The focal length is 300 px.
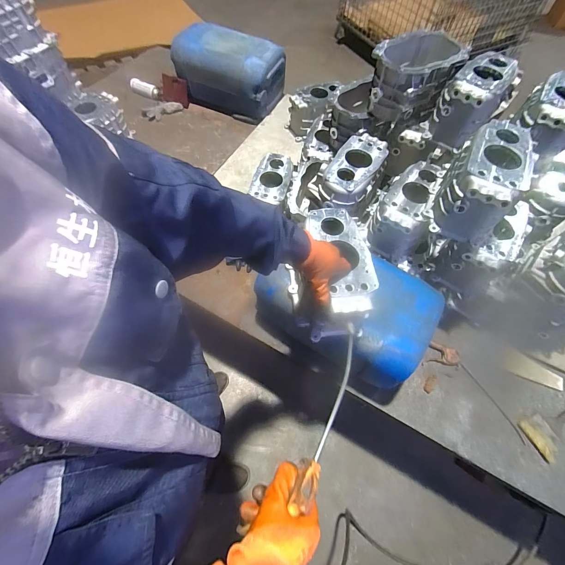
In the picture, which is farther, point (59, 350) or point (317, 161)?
point (317, 161)

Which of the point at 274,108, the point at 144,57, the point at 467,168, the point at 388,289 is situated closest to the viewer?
the point at 467,168

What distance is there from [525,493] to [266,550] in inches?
35.22

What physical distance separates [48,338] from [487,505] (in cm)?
158.9

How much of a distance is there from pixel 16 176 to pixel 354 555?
1.43 m

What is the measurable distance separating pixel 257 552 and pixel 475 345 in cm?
95.3

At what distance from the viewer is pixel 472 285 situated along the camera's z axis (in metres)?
0.80

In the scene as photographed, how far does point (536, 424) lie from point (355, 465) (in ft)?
2.05

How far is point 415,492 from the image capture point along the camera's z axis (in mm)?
1153

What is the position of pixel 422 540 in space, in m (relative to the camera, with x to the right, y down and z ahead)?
(0.524, 0.964, 1.104)

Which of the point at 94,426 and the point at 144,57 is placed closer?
the point at 94,426

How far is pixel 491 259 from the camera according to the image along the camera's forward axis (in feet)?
2.38

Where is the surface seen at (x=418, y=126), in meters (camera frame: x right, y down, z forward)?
(0.424, -0.486, 0.922)

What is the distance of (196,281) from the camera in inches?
38.36

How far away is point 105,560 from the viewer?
0.505 feet

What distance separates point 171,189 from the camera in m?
0.29

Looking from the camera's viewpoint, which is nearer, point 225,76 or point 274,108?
point 225,76

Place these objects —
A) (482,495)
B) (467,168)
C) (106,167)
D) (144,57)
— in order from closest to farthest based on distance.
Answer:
(106,167), (467,168), (482,495), (144,57)

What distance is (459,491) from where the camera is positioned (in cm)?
116.3

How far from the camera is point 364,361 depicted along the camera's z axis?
0.74 m

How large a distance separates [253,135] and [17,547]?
1.48m

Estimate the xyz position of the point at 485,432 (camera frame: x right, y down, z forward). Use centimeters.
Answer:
(58.5, 43.2, 84.9)

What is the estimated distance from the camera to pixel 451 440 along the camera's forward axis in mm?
823
